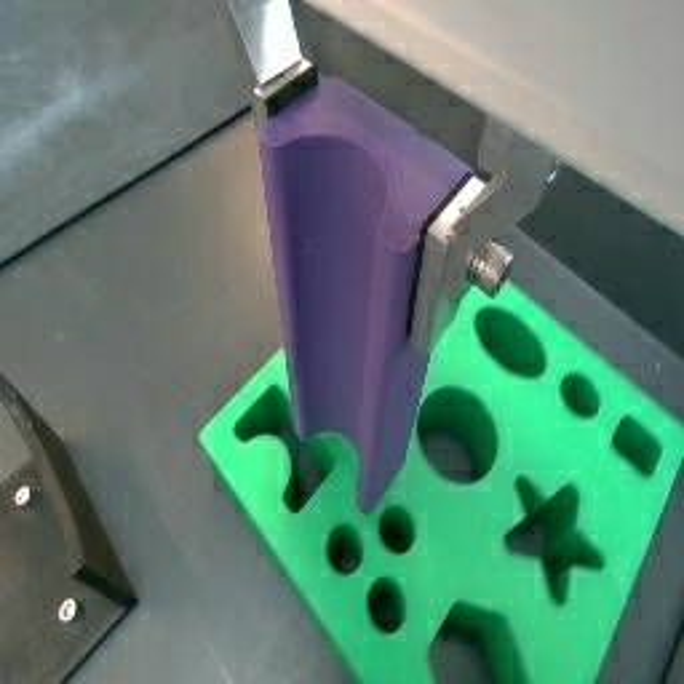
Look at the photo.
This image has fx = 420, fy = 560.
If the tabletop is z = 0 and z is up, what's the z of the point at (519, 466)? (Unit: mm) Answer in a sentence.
Its height is 48 millimeters.

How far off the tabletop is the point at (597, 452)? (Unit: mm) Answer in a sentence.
Its height is 48 millimeters.

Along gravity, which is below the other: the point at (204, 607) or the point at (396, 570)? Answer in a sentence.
It's the point at (204, 607).

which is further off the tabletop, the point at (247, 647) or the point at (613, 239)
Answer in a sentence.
It's the point at (613, 239).

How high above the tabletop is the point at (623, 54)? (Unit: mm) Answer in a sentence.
Its height is 261 millimeters.

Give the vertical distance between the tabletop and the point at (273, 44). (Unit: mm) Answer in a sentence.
Its height is 229 millimeters.

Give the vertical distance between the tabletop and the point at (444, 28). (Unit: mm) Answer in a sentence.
It's 254 millimeters up.

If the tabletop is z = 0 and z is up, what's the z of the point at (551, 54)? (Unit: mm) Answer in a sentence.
Its height is 257 millimeters.

